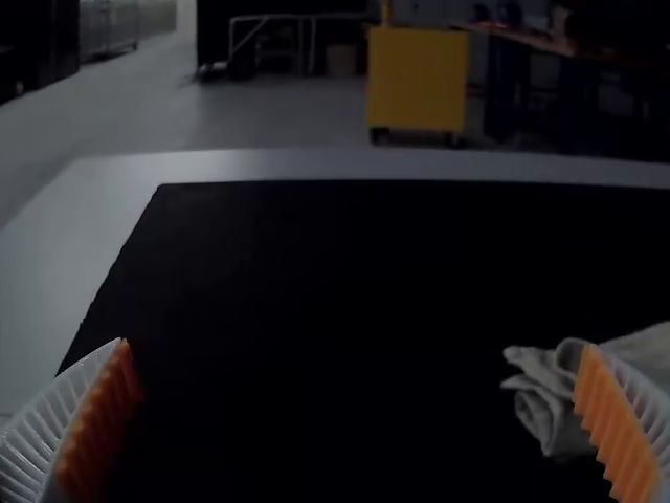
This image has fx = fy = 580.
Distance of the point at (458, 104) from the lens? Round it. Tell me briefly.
The point at (458, 104) sits about 14 feet away.

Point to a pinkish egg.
This image doesn't seem to have a pinkish egg in it.

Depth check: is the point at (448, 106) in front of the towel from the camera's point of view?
no

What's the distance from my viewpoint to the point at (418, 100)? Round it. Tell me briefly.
I'd say 14 feet.

